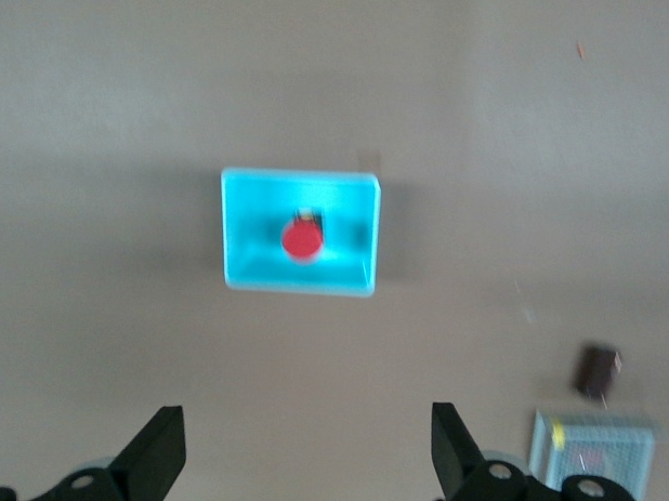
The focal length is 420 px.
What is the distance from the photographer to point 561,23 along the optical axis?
1.309 ft

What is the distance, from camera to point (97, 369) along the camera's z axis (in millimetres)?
522

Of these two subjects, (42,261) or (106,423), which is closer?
(42,261)

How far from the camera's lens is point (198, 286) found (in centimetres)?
48.7

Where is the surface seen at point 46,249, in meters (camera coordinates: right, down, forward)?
(-0.335, -0.001, 0.485)

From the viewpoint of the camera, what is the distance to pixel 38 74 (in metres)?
0.44

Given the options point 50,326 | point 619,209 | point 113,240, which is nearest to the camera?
point 619,209

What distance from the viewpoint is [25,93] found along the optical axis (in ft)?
1.45

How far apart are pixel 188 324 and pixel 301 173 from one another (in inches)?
8.86

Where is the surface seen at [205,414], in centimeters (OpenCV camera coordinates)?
(-16.5, 20.9, 53.0)

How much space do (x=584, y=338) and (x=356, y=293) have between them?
267mm

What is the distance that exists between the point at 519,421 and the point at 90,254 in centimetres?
54.9

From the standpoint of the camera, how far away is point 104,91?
438mm

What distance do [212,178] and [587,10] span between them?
0.40 metres

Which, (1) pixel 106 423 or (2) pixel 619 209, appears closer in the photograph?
(2) pixel 619 209

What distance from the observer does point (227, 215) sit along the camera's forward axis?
15.72 inches

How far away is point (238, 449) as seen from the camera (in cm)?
54.0

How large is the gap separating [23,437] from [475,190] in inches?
25.74

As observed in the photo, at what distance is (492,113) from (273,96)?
22.2 centimetres

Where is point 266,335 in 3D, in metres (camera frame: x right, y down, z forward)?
(-0.080, 0.102, 0.497)

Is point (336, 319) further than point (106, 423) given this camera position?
No

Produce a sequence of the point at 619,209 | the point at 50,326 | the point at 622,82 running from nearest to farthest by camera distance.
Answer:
the point at 622,82 → the point at 619,209 → the point at 50,326

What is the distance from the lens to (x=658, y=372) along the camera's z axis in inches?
18.96
